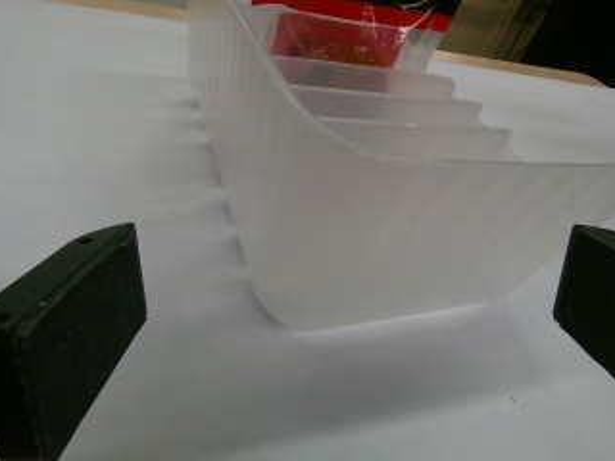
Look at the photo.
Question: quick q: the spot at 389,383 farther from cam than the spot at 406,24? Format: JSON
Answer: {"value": false}

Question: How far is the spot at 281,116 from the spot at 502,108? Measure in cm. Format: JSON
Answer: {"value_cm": 38.0}

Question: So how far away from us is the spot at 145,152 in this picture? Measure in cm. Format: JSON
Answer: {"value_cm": 22.0}

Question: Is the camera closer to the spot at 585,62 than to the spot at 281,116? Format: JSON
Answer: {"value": false}

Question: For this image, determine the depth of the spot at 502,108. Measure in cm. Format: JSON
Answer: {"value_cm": 41.7}

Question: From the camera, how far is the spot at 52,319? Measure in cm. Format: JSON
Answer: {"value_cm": 6.5}

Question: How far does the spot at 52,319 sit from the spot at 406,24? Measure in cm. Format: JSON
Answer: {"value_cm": 21.2}

